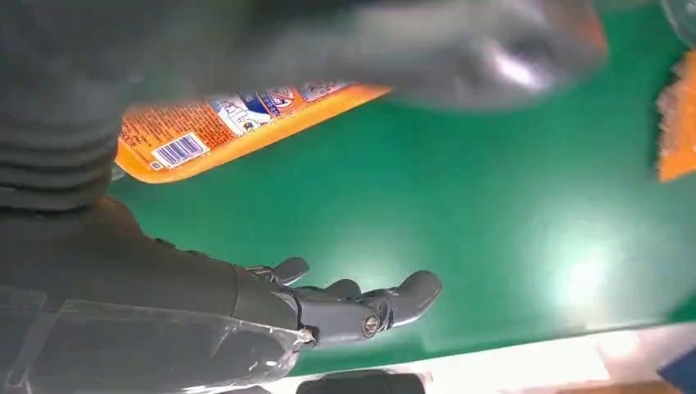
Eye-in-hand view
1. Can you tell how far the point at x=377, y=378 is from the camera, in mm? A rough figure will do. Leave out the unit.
686
